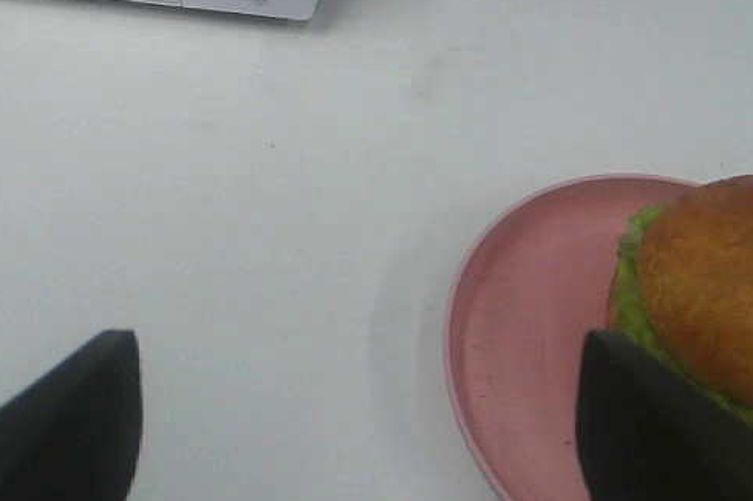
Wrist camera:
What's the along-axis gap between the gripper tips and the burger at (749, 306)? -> 4.8 inches
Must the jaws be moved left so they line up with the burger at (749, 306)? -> no
